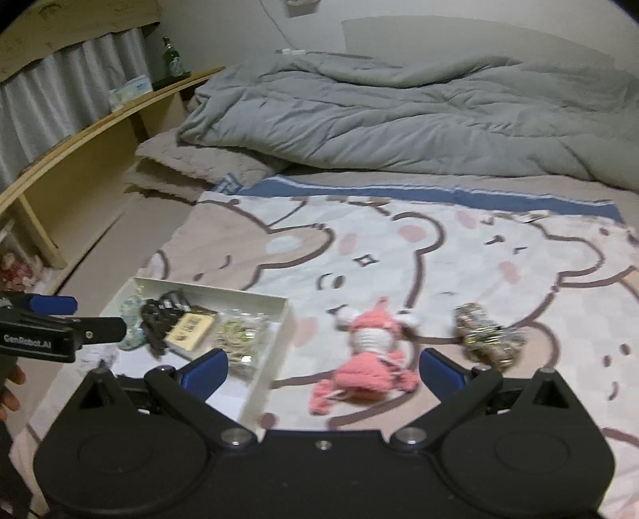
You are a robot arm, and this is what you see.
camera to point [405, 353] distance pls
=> The camera is 32.4 cm from point [405, 353].
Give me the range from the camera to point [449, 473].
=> 4.3 cm, roughly.
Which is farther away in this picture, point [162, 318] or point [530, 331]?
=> I think point [162, 318].
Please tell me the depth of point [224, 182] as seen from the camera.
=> That's 67.0 cm.
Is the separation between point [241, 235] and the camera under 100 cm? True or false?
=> True
